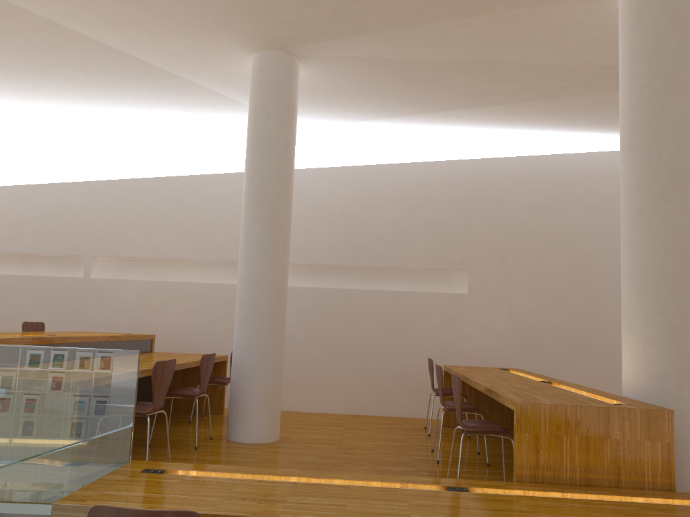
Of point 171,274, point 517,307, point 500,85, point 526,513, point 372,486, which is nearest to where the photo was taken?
point 526,513

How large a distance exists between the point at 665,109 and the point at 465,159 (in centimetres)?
335

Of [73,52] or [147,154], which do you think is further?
[147,154]

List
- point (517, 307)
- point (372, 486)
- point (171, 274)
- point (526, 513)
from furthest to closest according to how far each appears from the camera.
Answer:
1. point (171, 274)
2. point (517, 307)
3. point (372, 486)
4. point (526, 513)

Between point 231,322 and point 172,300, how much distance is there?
2.41 feet

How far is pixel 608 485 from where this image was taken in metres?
2.89

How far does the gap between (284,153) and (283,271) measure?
1.00m

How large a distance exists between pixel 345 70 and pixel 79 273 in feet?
13.4

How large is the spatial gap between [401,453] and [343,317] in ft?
7.55

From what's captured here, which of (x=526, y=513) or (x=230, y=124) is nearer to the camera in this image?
(x=526, y=513)

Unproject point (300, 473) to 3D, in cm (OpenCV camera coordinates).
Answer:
(-21, 104, 287)

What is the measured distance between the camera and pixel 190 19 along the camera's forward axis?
15.5ft

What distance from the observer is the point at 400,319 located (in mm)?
6656

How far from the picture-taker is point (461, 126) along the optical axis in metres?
6.64

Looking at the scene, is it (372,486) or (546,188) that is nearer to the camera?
(372,486)

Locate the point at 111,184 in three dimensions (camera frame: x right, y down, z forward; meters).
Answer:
(-2.74, -0.87, 7.01)

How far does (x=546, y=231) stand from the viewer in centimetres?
669

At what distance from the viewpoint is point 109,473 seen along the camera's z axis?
271cm

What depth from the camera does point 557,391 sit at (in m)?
3.66

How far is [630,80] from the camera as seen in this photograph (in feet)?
12.1

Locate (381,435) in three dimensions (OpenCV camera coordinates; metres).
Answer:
(0.32, 1.58, 5.35)

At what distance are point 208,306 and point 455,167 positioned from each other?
3231 mm

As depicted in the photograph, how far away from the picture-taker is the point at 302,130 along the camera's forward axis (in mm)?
7073
